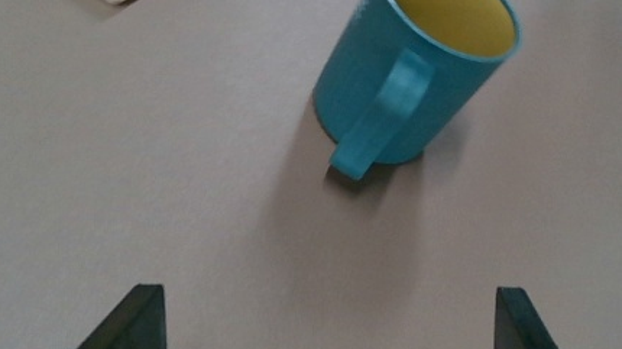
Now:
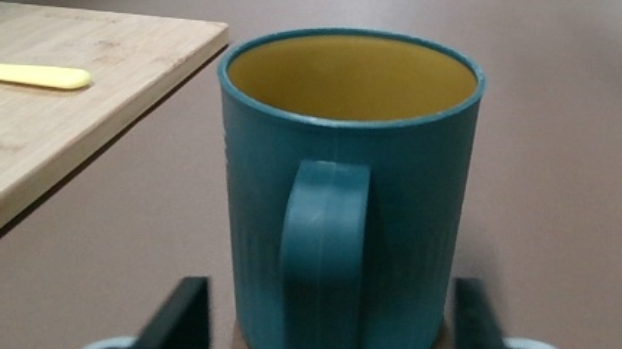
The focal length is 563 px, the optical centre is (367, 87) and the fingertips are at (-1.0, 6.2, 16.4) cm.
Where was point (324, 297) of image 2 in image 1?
[385, 120]
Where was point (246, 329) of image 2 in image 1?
[320, 110]
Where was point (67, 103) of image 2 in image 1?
out of view
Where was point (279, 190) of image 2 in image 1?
[384, 54]
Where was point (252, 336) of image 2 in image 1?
[323, 116]
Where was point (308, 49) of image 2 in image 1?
out of view
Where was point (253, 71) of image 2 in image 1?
out of view
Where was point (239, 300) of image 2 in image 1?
[319, 92]
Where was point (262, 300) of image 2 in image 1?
[339, 101]
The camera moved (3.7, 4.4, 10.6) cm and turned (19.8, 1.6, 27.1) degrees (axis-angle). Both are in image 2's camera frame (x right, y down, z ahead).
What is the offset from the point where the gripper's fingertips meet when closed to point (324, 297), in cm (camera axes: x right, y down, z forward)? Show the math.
In image 1: (385, 120)
Lens distortion: small
With the camera's turn undone = (385, 120) rotated by (-19.8, -1.6, -27.1) degrees = (433, 310)
Parallax in x = 433 − 324 = 109 px
Pixels from centre = 433 − 367 = 66 px
Depth = (focal length × move right − pixels from centre × move ahead) / parallax = (563 × 3.7 − 66 × 10.6) / 109 = (2083.1 − 699.6) / 109 = 1383.5 / 109 = 12.7 cm
Right of the camera = (x − centre x) × depth / focal length = (324 − 367) × 12.7 / 563 = -1.0 cm
Down from the camera = (y − centre y) × depth / focal length = (297 − 87) × 12.7 / 563 = 4.7 cm
From the fingertips = (right, down, depth) − fingertips = (-1.0, 4.7, 12.7) − (-1.0, 6.2, 16.4) = (0.0, -1.5, -3.7) cm
Between the fingers? maybe
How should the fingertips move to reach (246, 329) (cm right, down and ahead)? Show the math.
In image 1: (320, 110)
Lens distortion: small
With the camera's turn undone = (320, 110) rotated by (-19.8, -1.6, -27.1) degrees = (365, 334)
Parallax in x = 365 − 246 = 119 px
Pixels from centre = 365 − 367 = -2 px
Depth = (focal length × move right − pixels from centre × move ahead) / parallax = (563 × 3.7 − (-2) × 10.6) / 119 = (2083.1 − (-21.2)) / 119 = 2104.3 / 119 = 17.7 cm
Right of the camera = (x − centre x) × depth / focal length = (246 − 367) × 17.7 / 563 = -3.8 cm
Down from the camera = (y − centre y) × depth / focal length = (329 − 87) × 17.7 / 563 = 7.6 cm
From the fingertips = (right, down, depth) − fingertips = (-3.8, 7.6, 17.7) − (-1.0, 6.2, 16.4) = (-2.8, 1.4, 1.3) cm
Between the fingers? maybe
